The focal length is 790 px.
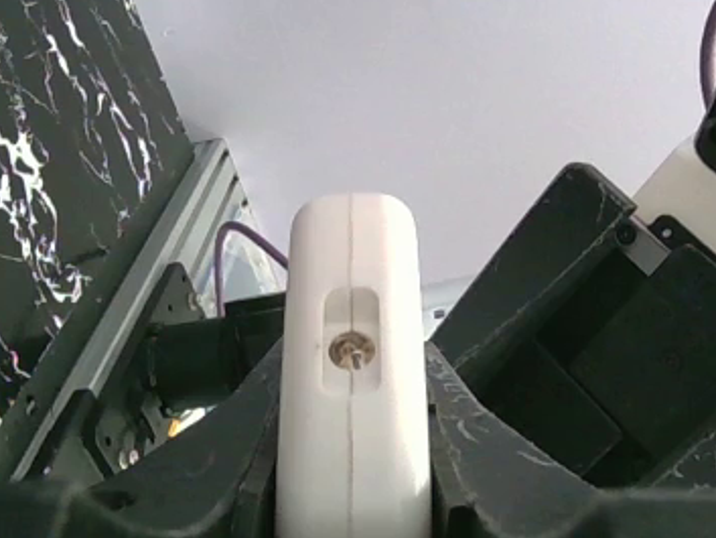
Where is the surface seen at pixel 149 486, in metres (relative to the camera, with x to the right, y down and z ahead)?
(-0.021, 0.022, 0.079)

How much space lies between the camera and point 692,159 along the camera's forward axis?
8.70 inches

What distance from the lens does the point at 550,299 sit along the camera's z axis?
0.702ft

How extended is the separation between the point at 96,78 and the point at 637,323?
48.1 cm

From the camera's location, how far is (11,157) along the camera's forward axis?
464 mm

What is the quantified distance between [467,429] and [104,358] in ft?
1.494

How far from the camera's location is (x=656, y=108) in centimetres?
75.7

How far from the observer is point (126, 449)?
51.5cm

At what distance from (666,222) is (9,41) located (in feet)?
1.371

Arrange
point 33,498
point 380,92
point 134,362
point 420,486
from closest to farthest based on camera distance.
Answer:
point 33,498 → point 420,486 → point 134,362 → point 380,92

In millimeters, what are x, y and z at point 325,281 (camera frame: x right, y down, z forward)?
(-4, 1, 95)

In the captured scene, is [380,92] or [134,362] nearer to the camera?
[134,362]

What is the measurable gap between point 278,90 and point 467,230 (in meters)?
0.249

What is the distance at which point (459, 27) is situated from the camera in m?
0.727

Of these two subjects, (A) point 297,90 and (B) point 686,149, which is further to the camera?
(A) point 297,90

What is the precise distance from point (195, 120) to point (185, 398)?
34.3 centimetres

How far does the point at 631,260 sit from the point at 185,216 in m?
0.516

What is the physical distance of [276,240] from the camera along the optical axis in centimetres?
87.5

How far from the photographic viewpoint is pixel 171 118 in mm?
705

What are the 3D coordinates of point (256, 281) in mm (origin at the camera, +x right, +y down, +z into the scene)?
(-107, 12, 840)

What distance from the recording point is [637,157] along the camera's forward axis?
788 mm

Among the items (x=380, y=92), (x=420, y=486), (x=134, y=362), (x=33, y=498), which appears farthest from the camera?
(x=380, y=92)

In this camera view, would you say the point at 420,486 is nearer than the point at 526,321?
Yes
